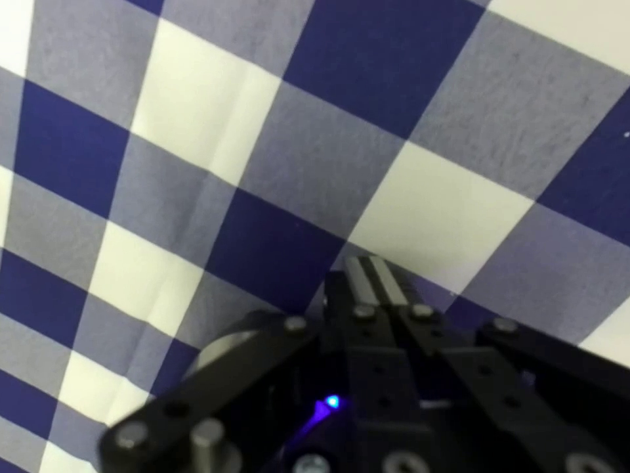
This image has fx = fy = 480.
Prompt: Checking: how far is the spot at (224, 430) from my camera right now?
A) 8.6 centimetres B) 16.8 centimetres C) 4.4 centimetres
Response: A

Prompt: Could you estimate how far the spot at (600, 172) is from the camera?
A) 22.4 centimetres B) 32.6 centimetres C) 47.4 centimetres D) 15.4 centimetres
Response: D

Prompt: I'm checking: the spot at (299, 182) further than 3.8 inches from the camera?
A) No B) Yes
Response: B

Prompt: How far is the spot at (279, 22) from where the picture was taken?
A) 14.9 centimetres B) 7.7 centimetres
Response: A

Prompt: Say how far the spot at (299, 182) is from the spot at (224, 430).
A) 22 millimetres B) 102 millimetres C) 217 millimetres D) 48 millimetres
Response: B

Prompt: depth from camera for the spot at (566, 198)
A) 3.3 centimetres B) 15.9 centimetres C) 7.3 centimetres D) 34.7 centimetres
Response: B

